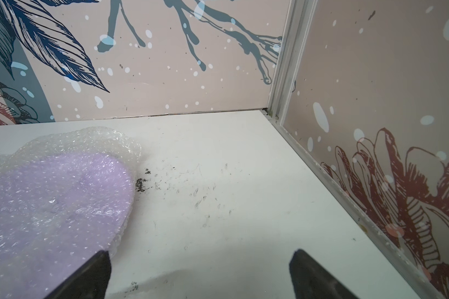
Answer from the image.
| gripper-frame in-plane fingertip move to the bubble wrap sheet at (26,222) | left: 0.187 meters and down: 0.060 meters |
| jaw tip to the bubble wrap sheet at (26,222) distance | 0.213 meters |
